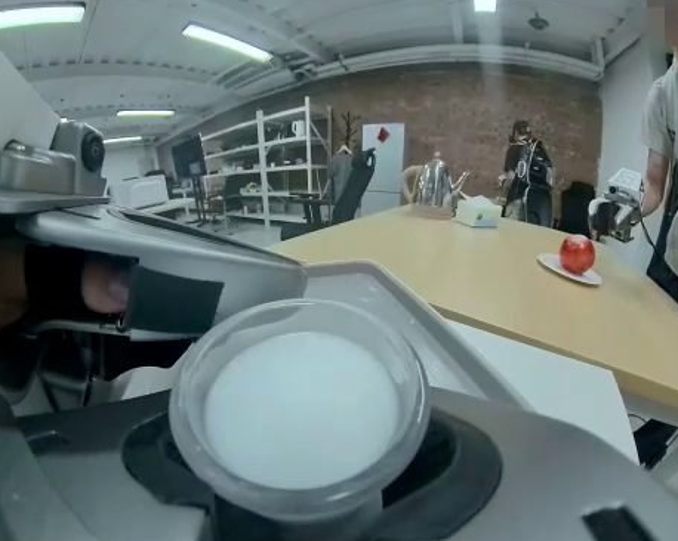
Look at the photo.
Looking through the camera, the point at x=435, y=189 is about 0.8 m away.
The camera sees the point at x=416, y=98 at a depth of 2.6 m.
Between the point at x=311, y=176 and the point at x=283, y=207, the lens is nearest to the point at x=311, y=176.
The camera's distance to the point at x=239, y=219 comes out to 4.3 m.
